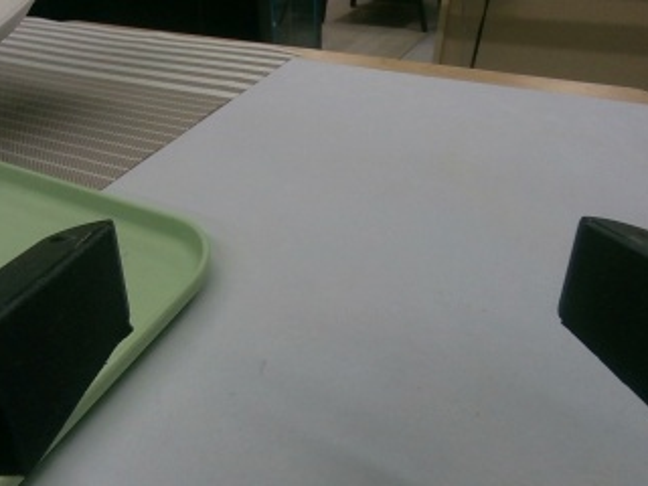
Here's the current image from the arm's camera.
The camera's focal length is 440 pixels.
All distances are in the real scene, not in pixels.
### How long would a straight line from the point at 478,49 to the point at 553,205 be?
approx 132.2 cm

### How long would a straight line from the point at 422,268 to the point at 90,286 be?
approx 16.1 cm

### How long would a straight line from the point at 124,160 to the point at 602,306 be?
approx 28.6 cm

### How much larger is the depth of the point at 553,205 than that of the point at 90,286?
Just about 17.3 cm.

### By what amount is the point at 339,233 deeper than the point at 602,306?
I'd say 14.6 cm.

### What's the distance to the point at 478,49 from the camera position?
The point at 478,49 sits about 138.1 cm away.

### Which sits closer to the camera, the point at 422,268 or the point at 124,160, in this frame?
Should be the point at 422,268.

